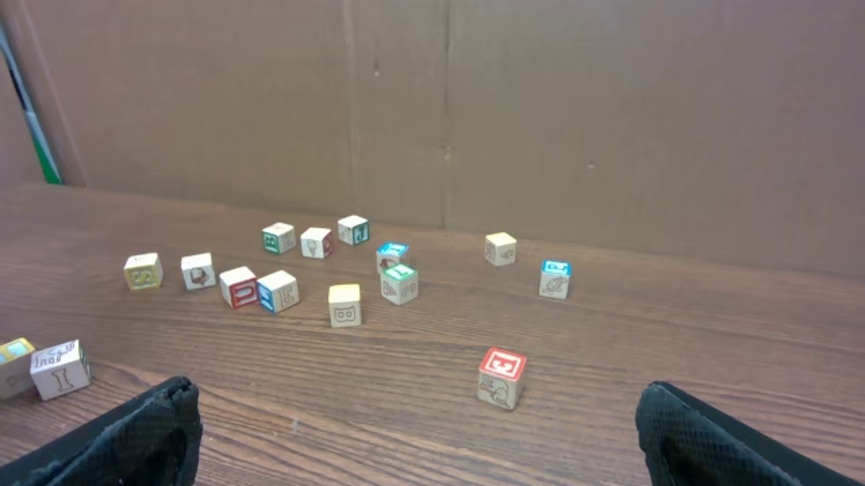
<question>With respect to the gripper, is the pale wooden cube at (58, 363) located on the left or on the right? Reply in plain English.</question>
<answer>Left, I think.</answer>
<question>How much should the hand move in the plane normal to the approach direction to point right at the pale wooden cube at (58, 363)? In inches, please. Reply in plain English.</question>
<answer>It's 11.4 inches left and 6.2 inches down in the gripper's frame.</answer>
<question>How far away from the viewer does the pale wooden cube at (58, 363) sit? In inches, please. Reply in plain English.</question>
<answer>13.3 inches.</answer>
